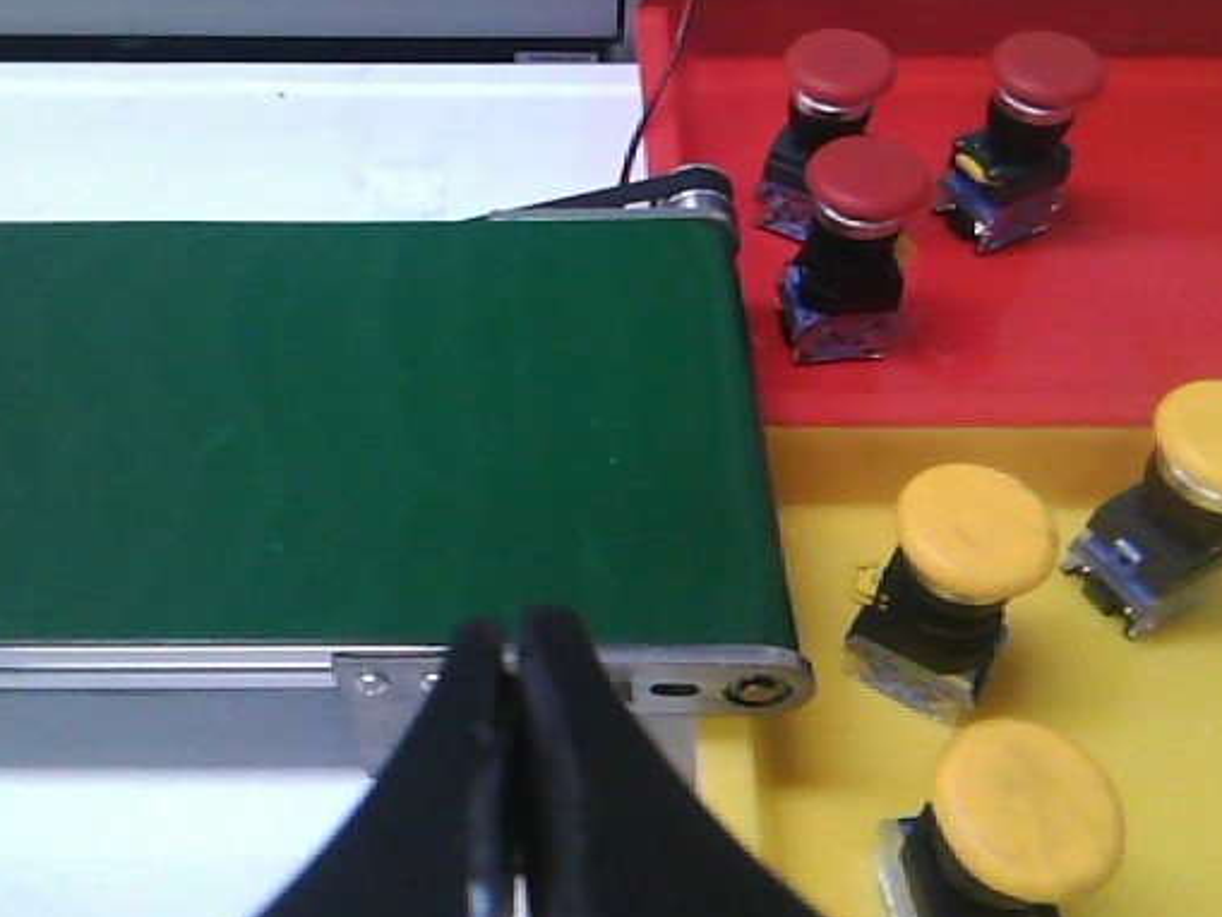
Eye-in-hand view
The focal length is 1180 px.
Prompt: The red tray at pixel 1151,286 or the yellow button at pixel 1028,810, farther from camera? Reply in plain English.
Response: The red tray.

Prompt: Does the red button at pixel 841,66 or the yellow tray at pixel 1177,706 sit farther from the camera? Reply in plain English.
Response: My answer is the red button.

Prompt: For my lab report, what is the width of the red button at pixel 841,66? Reply in plain English.
Response: Close to 3.6 centimeters.

Prompt: How far is the red button at pixel 841,66 away from the red tray at pixel 1151,286? Reply in plain English.
Response: It's about 14.8 centimeters.

